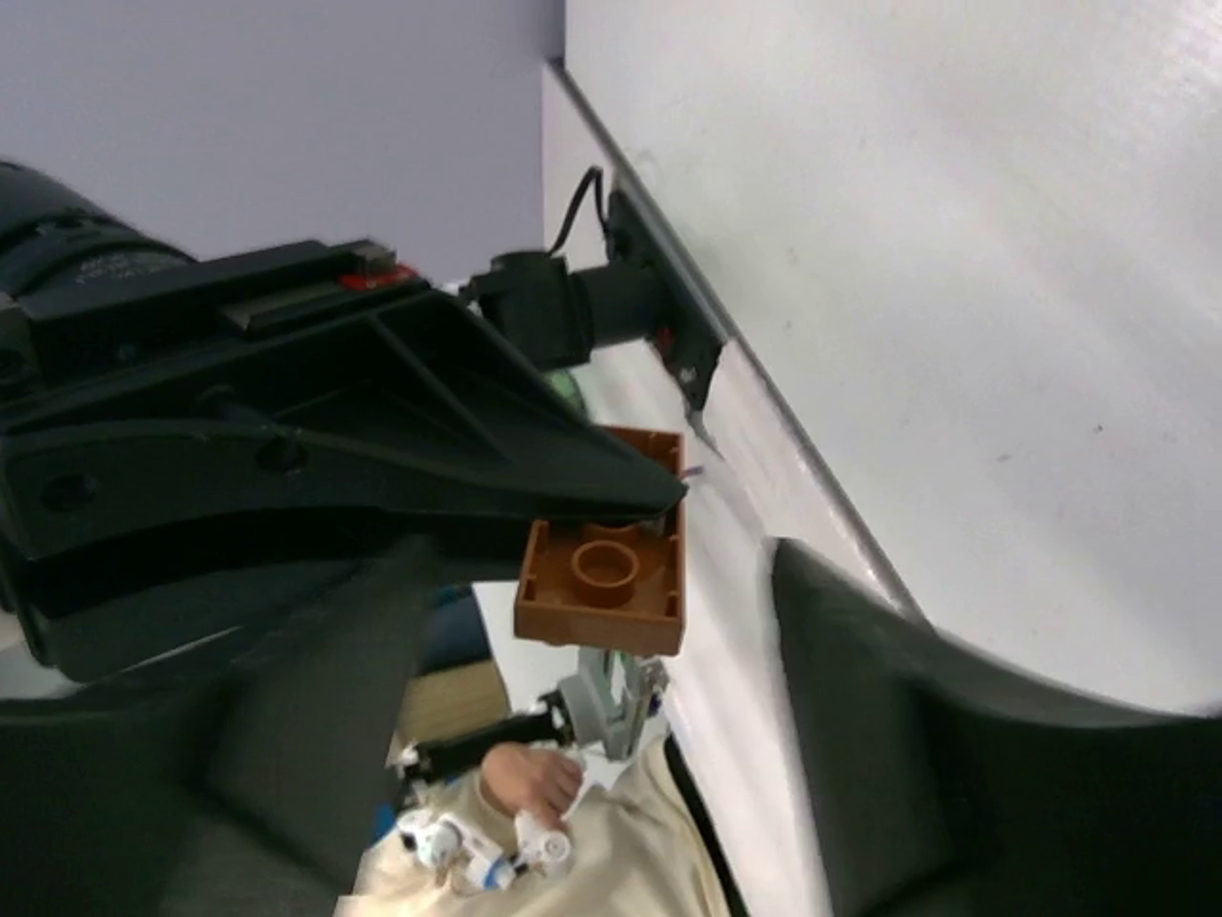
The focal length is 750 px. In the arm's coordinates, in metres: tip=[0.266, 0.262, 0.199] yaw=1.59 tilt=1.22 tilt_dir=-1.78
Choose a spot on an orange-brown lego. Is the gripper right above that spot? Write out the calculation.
Orange-brown lego: pixel (602, 564)
Where the gripper would land: (599, 547)
Offset right in the image ≈ -0.001 m
Offset up in the image ≈ -0.006 m
Image right, in the arm's axes = (cos(yaw), sin(yaw)) = (cos(1.59), sin(1.59)) = (-0.019, 1.000)
Image up, in the arm's axes = (-sin(yaw), cos(yaw)) = (-1.000, -0.019)
Move = offset right × image right + offset up × image up = -0.001 × (-0.019, 1.000) + (-0.006) × (-1.000, -0.019) = (0.006, -0.001) m
Goal = tip + move = (0.266, 0.262) + (0.006, -0.001) = (0.272, 0.261) m
Distance to move = √(0.006² + (-0.001)²) = 0.006 m
Lined up (within 0.02 m)? 0.006 < 0.02, so yes
